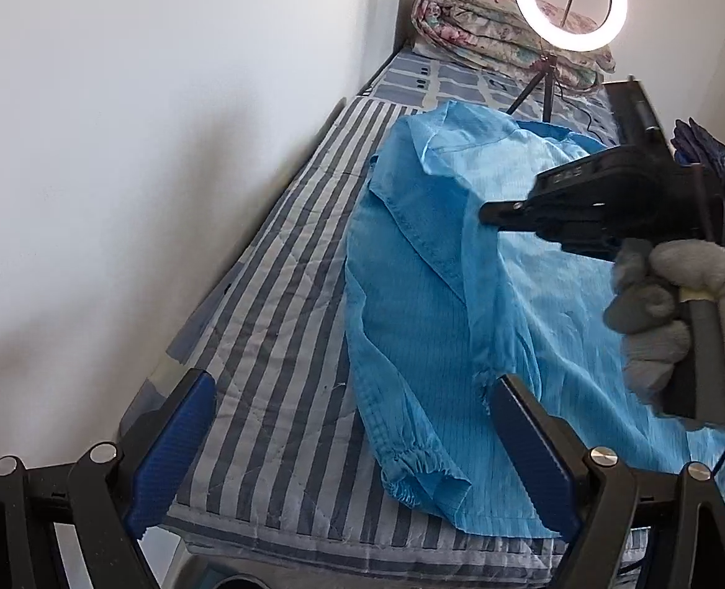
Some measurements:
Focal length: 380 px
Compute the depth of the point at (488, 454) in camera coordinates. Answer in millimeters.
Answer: The depth is 286 millimeters.
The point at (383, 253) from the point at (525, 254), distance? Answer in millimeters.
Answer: About 196 millimeters.
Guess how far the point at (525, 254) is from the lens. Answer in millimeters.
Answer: 462 millimeters.
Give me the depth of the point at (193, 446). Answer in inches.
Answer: The camera is 3.7 inches from the point at (193, 446).
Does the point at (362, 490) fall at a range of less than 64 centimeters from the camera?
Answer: Yep.
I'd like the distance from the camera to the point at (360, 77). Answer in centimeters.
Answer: Looks like 82.9 centimeters.
